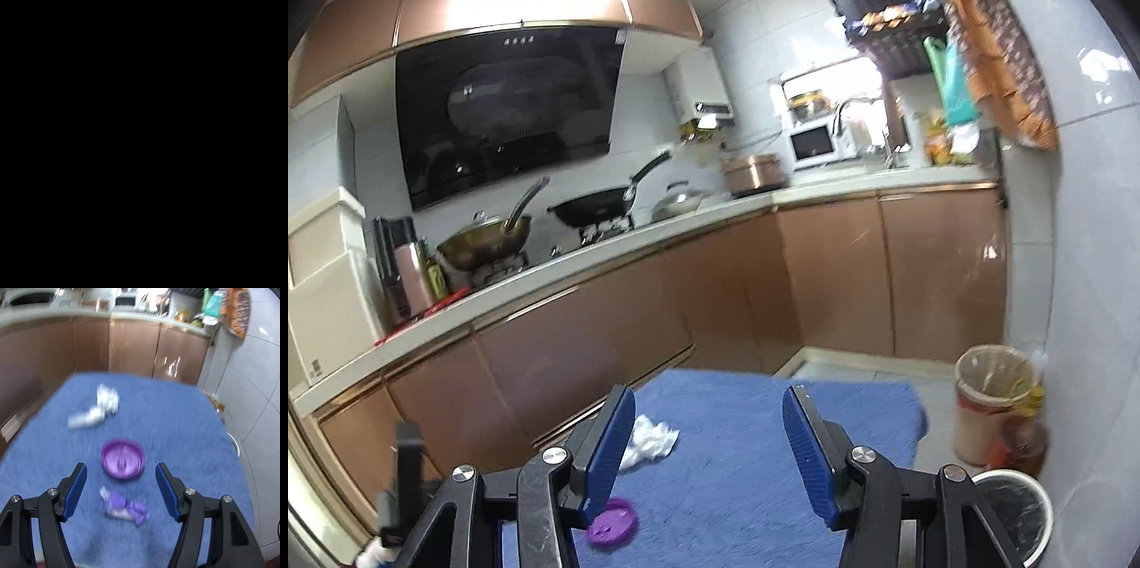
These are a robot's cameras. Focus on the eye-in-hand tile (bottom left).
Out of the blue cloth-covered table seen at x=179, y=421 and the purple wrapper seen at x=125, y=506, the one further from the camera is the blue cloth-covered table.
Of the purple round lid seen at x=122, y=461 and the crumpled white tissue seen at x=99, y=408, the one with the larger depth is the crumpled white tissue.
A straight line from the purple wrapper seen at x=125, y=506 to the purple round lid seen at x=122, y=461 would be 98 millimetres long.
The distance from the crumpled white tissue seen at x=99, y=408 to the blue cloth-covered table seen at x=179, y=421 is 229 millimetres.
